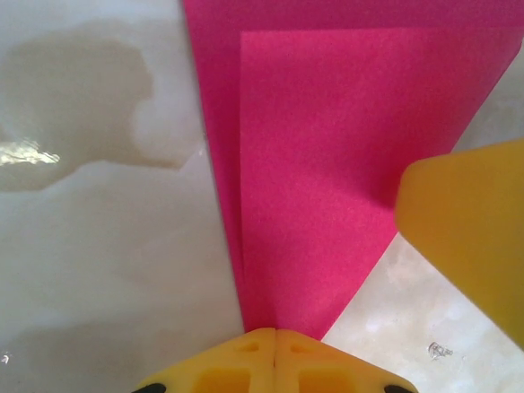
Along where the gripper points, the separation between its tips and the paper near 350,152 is 0.6 inches.
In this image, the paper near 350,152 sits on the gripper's right.
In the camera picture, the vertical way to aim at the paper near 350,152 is up.
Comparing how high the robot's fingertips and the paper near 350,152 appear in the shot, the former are lower.
